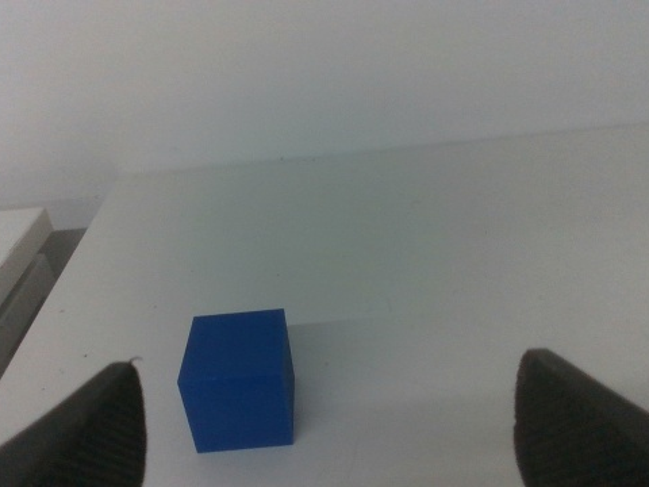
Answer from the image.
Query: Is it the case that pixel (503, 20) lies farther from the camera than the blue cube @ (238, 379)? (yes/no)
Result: Yes
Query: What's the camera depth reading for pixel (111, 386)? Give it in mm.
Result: Around 103 mm
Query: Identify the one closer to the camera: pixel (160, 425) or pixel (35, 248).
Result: Pixel (160, 425)
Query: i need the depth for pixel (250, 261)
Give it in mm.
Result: Around 468 mm
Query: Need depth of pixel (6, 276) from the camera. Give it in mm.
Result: Around 489 mm
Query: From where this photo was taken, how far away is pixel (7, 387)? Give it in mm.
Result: Around 373 mm
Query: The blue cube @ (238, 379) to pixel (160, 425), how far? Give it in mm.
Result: Around 77 mm
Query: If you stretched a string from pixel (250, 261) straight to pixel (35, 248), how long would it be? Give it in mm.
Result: Around 213 mm
